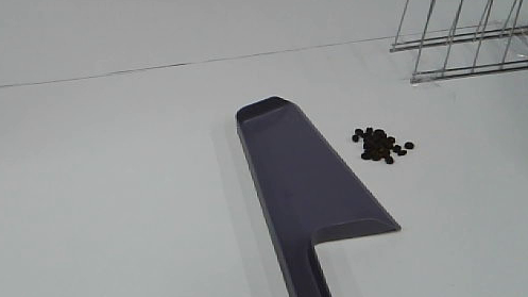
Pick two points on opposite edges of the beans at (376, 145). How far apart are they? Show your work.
Real size ≈ 5.7 cm
Opposite edges: (352, 141), (407, 150)
Apparent size = √((407 - 352)² + (150 - 141)²) = 56 px
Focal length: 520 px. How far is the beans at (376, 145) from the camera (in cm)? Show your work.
Depth = focal length × real size / apparent size = 520 × 5.7 / 56 = 52.9 cm
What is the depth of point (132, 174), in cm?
56.3
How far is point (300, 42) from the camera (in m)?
0.728
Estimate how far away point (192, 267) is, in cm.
46.7
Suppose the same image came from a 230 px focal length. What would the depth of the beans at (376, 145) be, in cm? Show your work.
Depth = focal length × real size / apparent size = 230 × 5.7 / 56 = 23.4 cm
